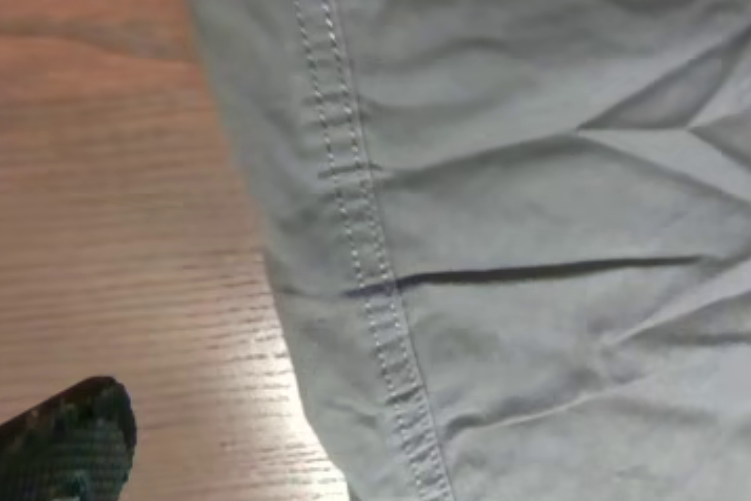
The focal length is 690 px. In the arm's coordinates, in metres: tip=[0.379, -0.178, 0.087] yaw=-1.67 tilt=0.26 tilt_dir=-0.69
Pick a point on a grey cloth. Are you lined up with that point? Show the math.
Grey cloth: pixel (665, 51)
Going straight down, the gripper lands at: (405, 209)
Error right in the image ≈ 0.070 m
Error up in the image ≈ 0.043 m
Image right, in the arm's axes = (cos(yaw), sin(yaw)) = (cos(-1.67), sin(-1.67)) = (-0.099, -0.995)
Image up, in the arm's axes = (-sin(yaw), cos(yaw)) = (0.995, -0.099)
Move = error right × image right + error up × image up = 0.070 × (-0.099, -0.995) + 0.043 × (0.995, -0.099) = (0.036, -0.074) m
Goal = tip + move = (0.379, -0.178) + (0.036, -0.074) = (0.415, -0.252) m
Distance to move = √(0.036² + (-0.074)²) = 0.082 m
Lined up (within 0.02 m)? 0.082 ≥ 0.02, so no
